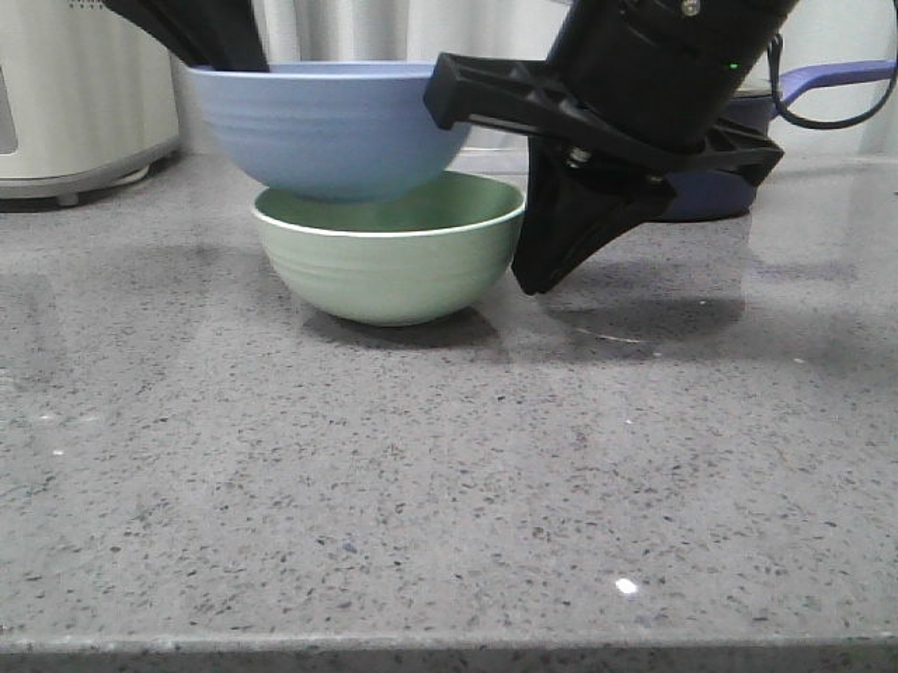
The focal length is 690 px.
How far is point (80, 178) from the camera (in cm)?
52.0
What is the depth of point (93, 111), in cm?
52.6
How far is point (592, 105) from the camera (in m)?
0.246
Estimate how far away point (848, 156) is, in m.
0.758
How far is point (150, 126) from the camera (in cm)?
61.8
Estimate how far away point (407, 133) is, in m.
0.279
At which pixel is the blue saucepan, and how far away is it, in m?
(706, 192), 0.488 m
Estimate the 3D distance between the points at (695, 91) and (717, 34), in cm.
1.9
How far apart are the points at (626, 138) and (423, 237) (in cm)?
8.6
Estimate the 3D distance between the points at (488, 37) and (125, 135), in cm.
41.7
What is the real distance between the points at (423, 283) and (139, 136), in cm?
42.7
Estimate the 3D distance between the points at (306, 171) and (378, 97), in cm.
4.3
